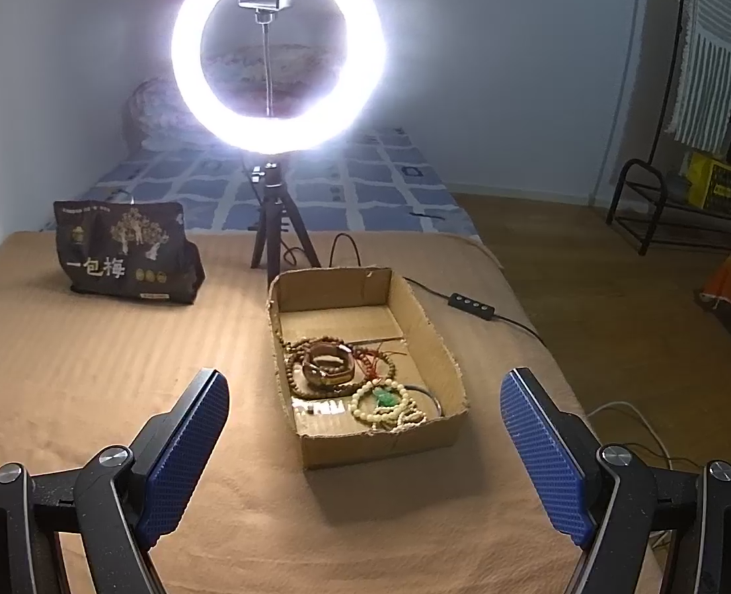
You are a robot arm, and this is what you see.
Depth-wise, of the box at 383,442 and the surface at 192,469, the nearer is the surface at 192,469.
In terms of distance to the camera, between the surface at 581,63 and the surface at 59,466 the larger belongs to the surface at 581,63.
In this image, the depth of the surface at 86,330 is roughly nineteen inches.
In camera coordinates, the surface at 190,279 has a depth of twenty-one inches.
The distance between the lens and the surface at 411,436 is fourteen inches.
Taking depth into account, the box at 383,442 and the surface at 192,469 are eleven inches apart.
